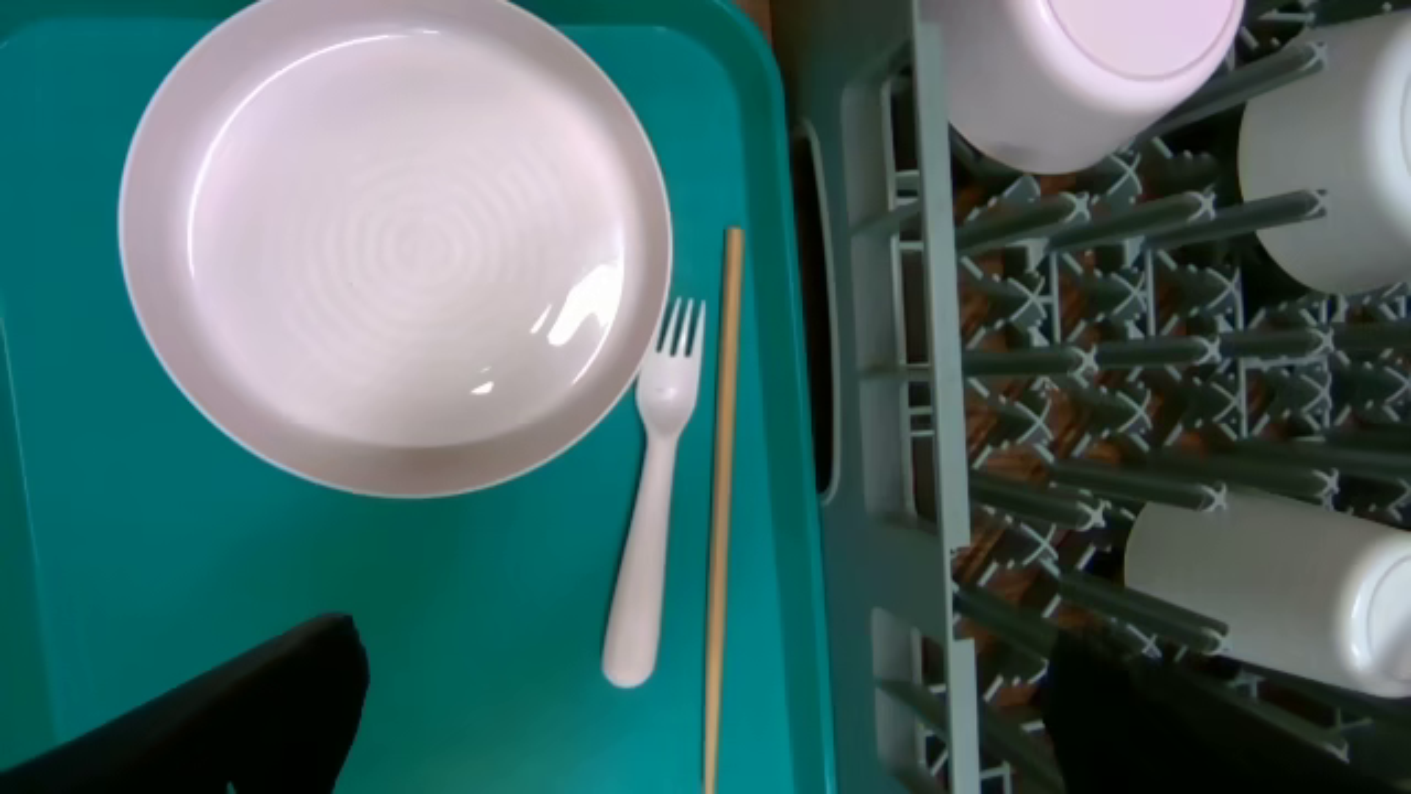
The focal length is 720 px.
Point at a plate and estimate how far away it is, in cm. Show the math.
Location: (397, 232)
Endpoints: (120, 249), (671, 249)
Apparent span = 671 - 120 = 551 px
Real span ~ 18.7 cm
Distance from the camera = focal length * real span / apparent span = 720 * 18.7 / 551 = 24.4 cm
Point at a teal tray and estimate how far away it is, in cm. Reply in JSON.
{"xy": [89, 550], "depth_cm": 25.4}
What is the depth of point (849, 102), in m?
0.26
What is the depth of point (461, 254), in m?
0.28
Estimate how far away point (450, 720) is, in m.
0.28
